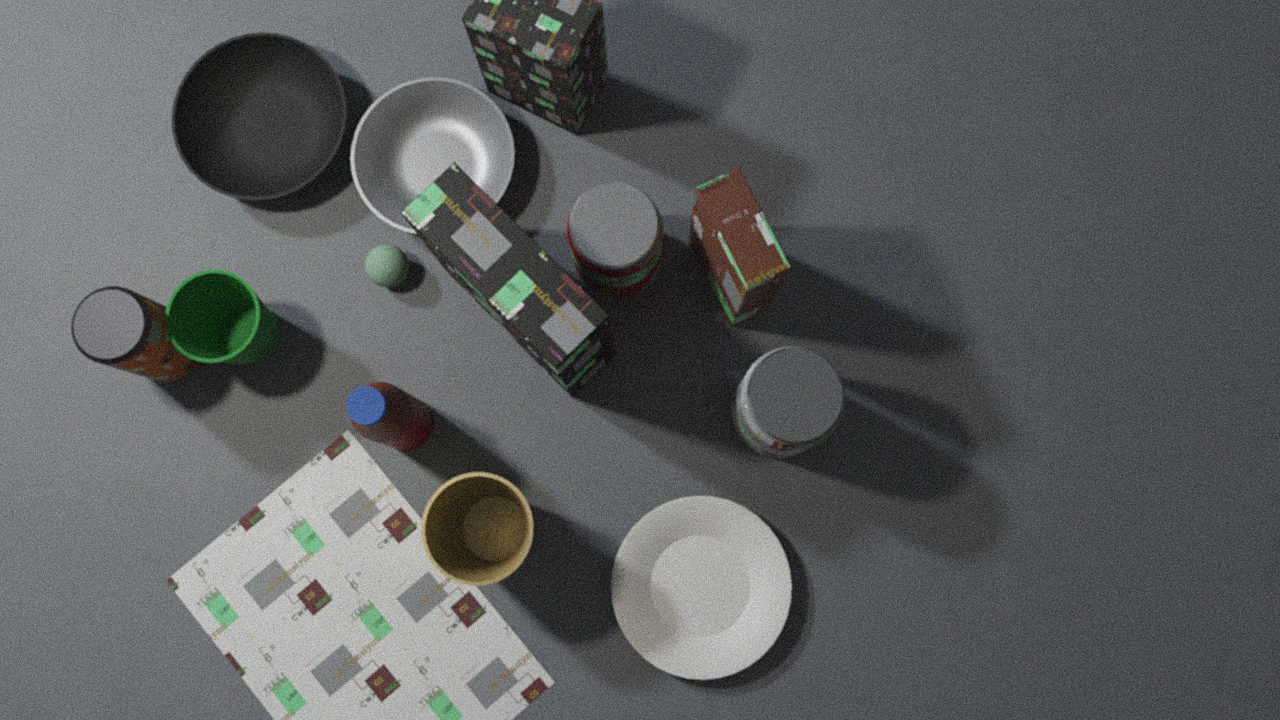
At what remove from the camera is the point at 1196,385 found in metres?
1.051

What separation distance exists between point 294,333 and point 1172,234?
0.830 meters

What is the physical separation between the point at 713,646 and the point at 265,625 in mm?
403

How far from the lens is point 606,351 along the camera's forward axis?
0.995 meters

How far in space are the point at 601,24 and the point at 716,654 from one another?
0.557 m

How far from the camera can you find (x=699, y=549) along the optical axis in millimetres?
1028

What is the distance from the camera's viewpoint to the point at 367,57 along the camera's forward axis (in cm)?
110.2

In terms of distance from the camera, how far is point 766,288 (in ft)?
3.075

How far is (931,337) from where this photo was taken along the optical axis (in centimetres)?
105.9

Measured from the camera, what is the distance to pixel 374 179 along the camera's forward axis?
1067mm

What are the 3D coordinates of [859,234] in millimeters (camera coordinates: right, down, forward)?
(207, -118, 1074)

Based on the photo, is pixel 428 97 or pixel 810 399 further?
pixel 428 97

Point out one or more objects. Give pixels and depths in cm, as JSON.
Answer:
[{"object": "cup", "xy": [477, 529], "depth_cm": 103.1}, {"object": "bowl", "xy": [428, 143], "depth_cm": 108.5}]

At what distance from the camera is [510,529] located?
1031 mm

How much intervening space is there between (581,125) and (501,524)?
0.382 m

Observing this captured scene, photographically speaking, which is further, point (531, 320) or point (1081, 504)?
point (1081, 504)

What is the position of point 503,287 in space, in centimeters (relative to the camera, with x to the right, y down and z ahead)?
(-10.4, -5.5, 86.7)

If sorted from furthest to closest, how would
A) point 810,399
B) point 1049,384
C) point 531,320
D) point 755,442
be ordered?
point 1049,384 → point 755,442 → point 810,399 → point 531,320
